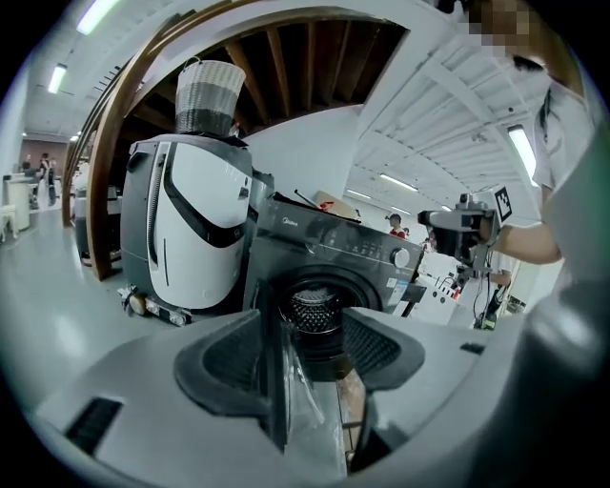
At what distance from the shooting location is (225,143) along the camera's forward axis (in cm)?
55.1

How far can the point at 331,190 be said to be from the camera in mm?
1859

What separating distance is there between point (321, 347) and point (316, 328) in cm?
10.6

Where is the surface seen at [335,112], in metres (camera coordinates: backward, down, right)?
(-1.536, -1.738, 0.428)

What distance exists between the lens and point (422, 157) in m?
2.239

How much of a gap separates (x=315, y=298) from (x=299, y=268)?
0.534m

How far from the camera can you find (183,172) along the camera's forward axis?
460 millimetres

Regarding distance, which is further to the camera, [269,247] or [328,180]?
[328,180]

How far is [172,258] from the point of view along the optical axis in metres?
0.515

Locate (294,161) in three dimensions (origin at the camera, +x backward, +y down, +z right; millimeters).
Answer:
(-1705, -1025, -119)

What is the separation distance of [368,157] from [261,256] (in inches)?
155.78

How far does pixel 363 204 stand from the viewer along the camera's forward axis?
6295mm

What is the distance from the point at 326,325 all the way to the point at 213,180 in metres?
0.846

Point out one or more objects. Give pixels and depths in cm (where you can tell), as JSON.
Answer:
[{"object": "woven basket", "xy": [211, 96]}, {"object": "drum", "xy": [319, 310]}, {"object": "white rounded appliance", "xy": [195, 230], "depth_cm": 53.1}]

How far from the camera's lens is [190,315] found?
0.596 metres

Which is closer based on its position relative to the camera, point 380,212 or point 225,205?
point 225,205

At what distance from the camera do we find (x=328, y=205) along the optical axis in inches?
50.72

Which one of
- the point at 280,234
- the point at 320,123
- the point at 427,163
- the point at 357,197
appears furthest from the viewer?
the point at 357,197
